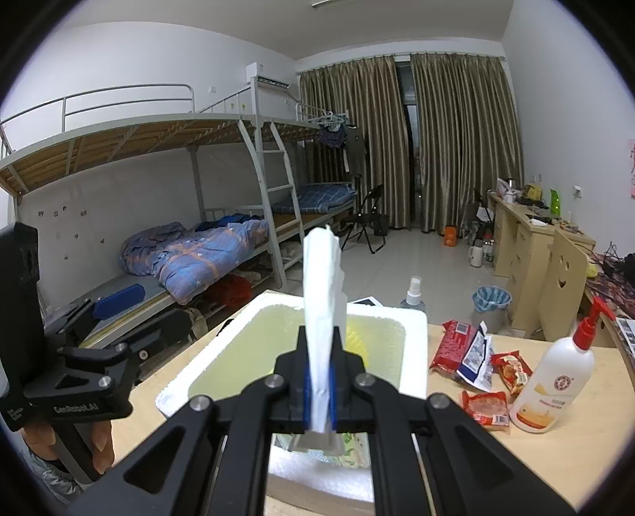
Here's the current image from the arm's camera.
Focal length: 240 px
**Question:** Camera-to-folded white foam sheet at (322,286) range? Spell it out.
**Answer:** twelve centimetres

**Question:** Checking: how far is the spray bottle at (415,296) from the box at (415,357)? Spell it out.
**Answer:** twenty centimetres

**Question:** Point (164,218) and the spray bottle at (415,296): which is further from the camera?
**Answer:** point (164,218)

